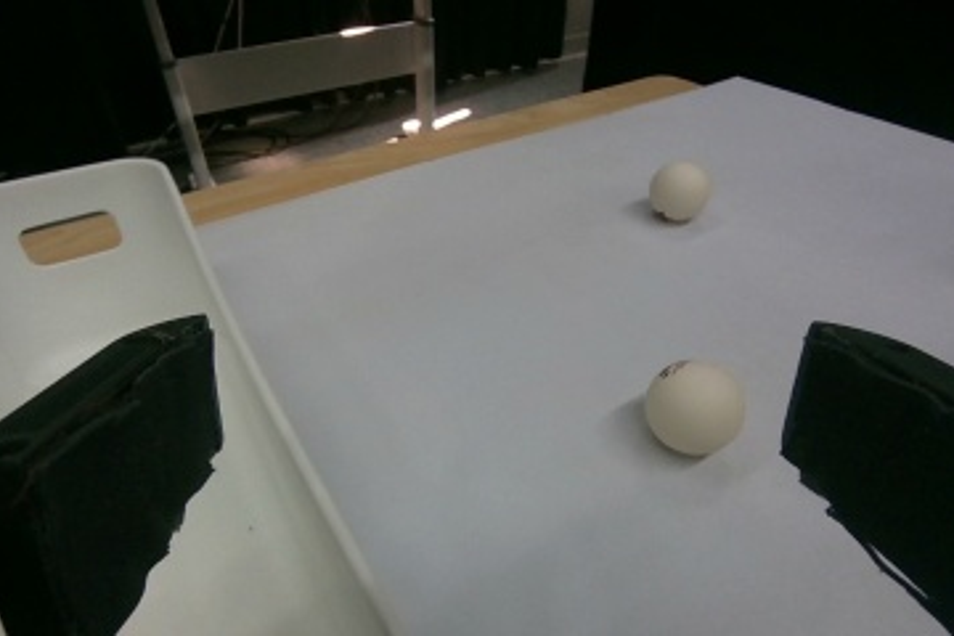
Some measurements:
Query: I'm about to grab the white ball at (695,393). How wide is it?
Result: 0.038m.
